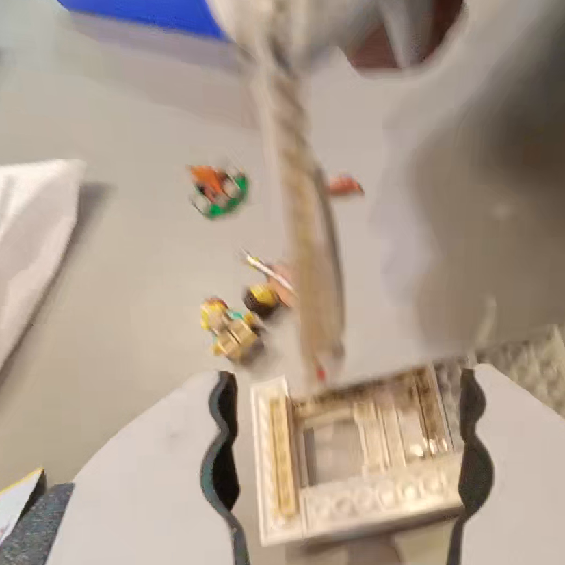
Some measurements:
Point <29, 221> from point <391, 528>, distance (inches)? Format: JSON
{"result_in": 11.1}
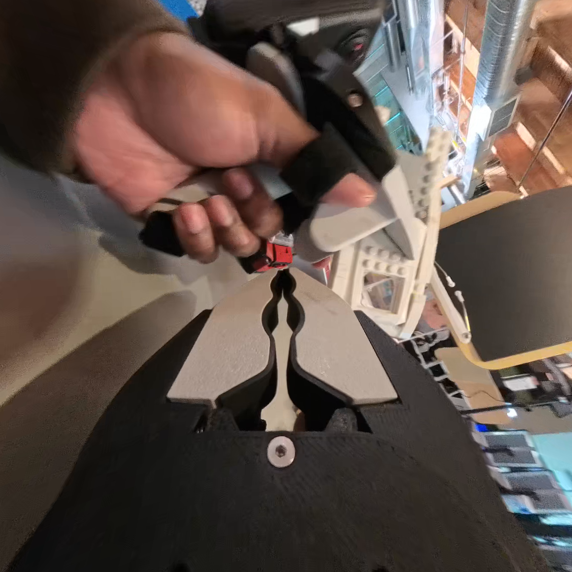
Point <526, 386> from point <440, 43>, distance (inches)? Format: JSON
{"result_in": 260.8}
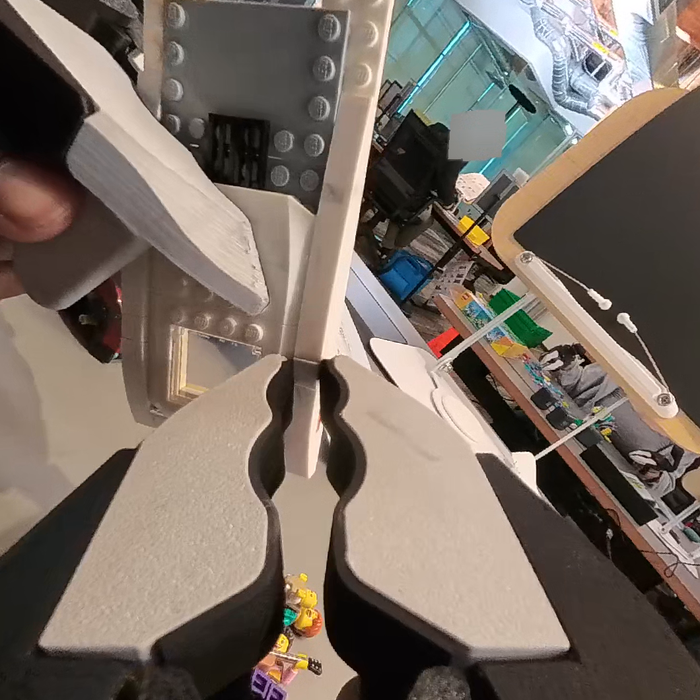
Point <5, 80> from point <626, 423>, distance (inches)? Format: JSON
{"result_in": 89.2}
